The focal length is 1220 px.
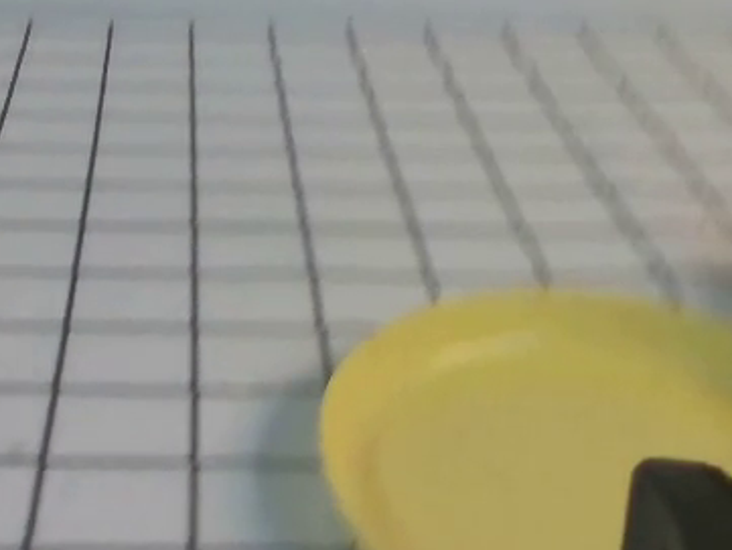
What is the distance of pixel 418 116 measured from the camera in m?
0.645

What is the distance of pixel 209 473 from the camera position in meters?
0.384

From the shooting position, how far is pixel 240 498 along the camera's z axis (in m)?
0.376

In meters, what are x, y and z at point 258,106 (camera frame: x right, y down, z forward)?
(-0.057, -0.089, 0.646)

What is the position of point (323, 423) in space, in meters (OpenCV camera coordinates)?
(-0.013, 0.046, 0.381)

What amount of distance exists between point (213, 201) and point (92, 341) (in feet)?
0.407

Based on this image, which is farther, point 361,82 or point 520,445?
point 361,82

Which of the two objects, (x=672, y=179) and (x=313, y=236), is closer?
(x=313, y=236)

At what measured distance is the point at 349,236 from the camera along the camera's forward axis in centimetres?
52.9

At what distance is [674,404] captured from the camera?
0.435m

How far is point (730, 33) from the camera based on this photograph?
78.0cm

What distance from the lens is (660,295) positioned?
0.503 m

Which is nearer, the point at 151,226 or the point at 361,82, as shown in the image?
the point at 151,226

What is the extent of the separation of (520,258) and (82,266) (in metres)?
0.182

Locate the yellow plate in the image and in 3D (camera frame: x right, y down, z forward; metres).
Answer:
(584, 482), at (0.069, 0.066, 0.395)

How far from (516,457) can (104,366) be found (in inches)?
5.76

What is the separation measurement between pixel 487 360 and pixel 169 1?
1.226 ft

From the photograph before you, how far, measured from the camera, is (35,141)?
0.591 metres
